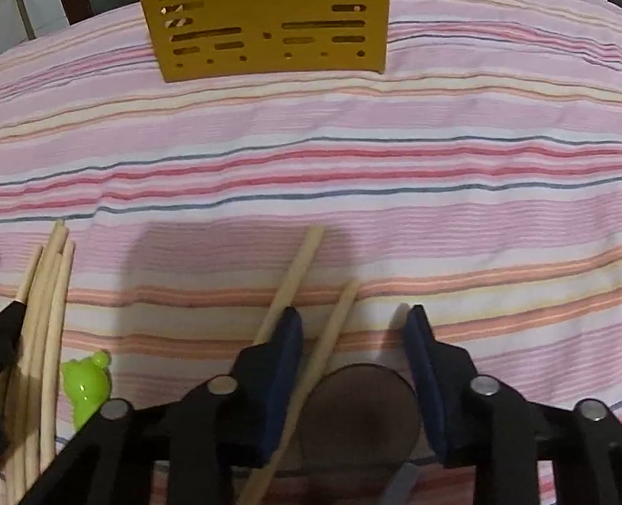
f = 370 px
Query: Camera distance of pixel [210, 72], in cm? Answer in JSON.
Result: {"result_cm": 21.8}
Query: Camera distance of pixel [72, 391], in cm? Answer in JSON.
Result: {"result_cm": 11.2}
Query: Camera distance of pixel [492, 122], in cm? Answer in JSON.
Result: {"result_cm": 17.2}
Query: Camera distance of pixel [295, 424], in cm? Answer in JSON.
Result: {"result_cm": 11.1}
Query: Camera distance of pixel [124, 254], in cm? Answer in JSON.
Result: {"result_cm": 14.9}
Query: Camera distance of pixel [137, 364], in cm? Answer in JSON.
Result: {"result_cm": 12.4}
